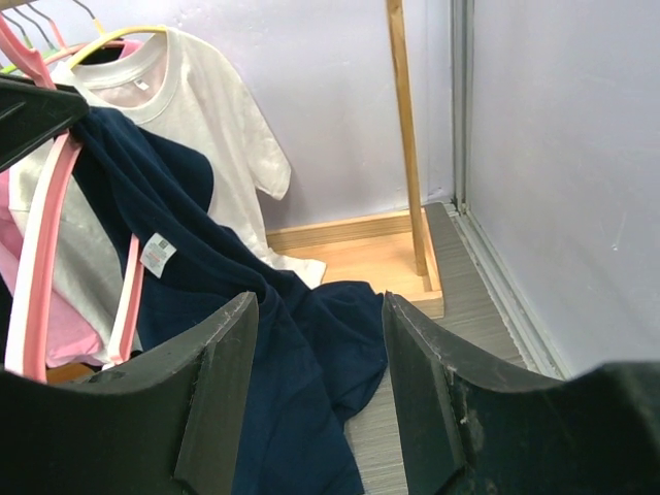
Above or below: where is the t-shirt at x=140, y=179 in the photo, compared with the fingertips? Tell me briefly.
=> The t-shirt at x=140, y=179 appears above the fingertips in the photo.
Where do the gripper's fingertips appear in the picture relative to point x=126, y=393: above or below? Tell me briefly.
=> The gripper's fingertips appear above point x=126, y=393 in the picture.
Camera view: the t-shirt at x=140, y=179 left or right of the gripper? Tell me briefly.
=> In the photo, the t-shirt at x=140, y=179 is found to the left of the gripper.
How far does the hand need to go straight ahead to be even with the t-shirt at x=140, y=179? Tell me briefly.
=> The gripper's remaining advance to be level with the t-shirt at x=140, y=179 is 16.2 centimetres.
